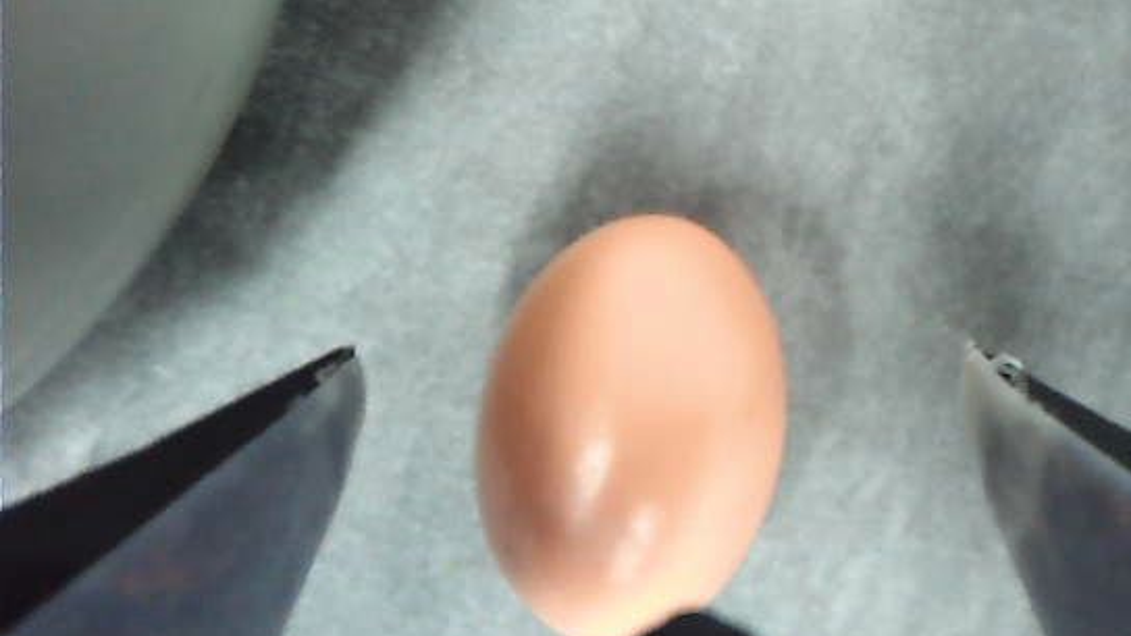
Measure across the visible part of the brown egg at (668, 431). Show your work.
True span ≈ 4.2 cm
Edge pixels: (479, 431), (782, 431)
Apparent span = 782 − 479 = 303 px
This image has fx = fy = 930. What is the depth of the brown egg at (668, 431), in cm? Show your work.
Depth = focal length × true span ÷ apparent span = 930 × 4.2 ÷ 303 = 12.9 cm
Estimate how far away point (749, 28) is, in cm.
16.2
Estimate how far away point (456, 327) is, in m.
0.162
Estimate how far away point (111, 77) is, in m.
0.115
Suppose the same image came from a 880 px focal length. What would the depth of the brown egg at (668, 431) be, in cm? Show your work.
Depth = focal length × true span ÷ apparent span = 880 × 4.2 ÷ 303 = 12.2 cm
